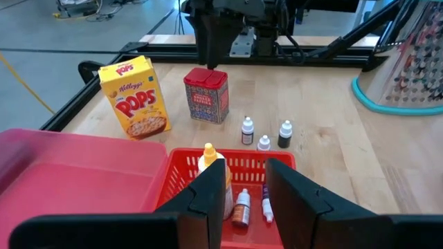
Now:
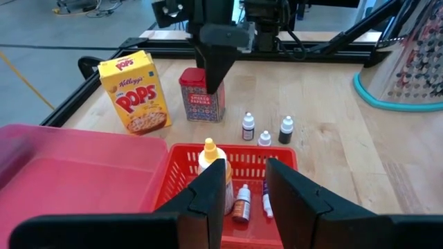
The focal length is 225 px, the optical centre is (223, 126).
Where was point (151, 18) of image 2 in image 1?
[151, 22]
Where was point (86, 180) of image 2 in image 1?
[86, 184]
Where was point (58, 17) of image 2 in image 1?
[58, 21]
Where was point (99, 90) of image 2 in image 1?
[99, 94]
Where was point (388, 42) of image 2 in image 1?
[386, 47]
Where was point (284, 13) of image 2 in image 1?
[282, 18]
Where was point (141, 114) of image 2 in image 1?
[141, 118]
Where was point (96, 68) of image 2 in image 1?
[96, 72]
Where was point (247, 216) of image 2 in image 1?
[246, 221]
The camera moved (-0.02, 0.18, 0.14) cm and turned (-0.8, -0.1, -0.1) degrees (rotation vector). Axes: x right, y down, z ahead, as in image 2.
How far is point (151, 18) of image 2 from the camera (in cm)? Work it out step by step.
Same point in image 1: (151, 22)
Lens distortion: small
Without the rotation = (151, 22) rotated by (0.8, 0.1, 0.1) degrees = (151, 18)
Disparity in x = 151 - 151 = 0 px, too small to triangulate
Estimated depth: about 323.9 cm
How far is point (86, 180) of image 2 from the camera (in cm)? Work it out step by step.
Same point in image 1: (86, 184)
Lens distortion: small
Without the rotation = (86, 184) rotated by (0.8, 0.1, 0.1) degrees = (87, 180)
Disparity in x = 87 - 86 = 1 px, too small to triangulate
Estimated depth: about 31.9 cm
